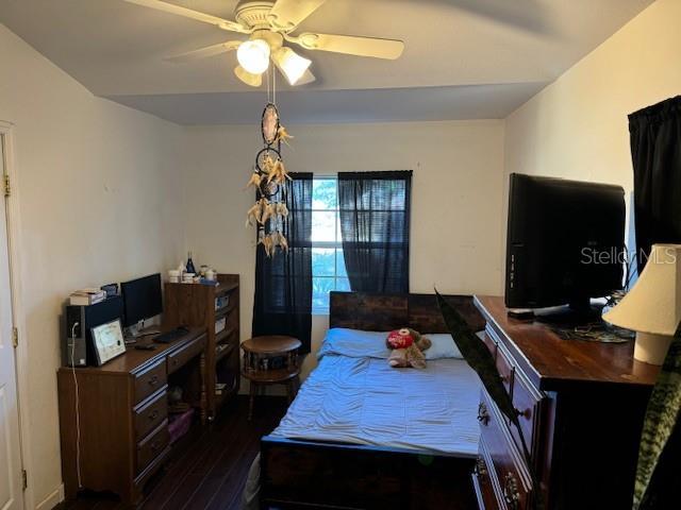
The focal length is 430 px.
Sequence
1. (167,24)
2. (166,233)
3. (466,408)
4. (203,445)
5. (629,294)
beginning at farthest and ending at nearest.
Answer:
(166,233)
(203,445)
(466,408)
(167,24)
(629,294)

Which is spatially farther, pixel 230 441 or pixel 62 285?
pixel 230 441

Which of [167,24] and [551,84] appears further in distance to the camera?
[551,84]

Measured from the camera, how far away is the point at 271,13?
145 centimetres

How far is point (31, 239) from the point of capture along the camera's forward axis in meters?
2.29

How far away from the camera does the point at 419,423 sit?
2.33 m

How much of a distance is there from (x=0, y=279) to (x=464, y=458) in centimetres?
239

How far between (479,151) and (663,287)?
313 centimetres

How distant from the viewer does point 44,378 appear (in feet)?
7.84

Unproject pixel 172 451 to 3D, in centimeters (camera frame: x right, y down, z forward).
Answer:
(-118, 138, 302)

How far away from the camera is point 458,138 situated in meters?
3.73

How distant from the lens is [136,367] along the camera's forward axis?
2.50 meters

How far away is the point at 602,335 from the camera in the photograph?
103 centimetres

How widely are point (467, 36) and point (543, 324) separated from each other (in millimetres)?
1585

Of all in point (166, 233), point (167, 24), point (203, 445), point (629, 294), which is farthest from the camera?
point (166, 233)

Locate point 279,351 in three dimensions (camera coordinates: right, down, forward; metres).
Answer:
(-0.49, 0.77, 3.46)

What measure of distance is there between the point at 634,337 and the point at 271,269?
126 inches

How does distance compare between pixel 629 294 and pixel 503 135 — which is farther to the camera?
pixel 503 135

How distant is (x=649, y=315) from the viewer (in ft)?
2.64

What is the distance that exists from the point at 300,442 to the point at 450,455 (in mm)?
714

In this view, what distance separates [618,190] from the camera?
133 centimetres

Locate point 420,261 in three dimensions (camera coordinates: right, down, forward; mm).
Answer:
(720, 62, 3857)

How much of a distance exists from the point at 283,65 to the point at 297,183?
2097mm
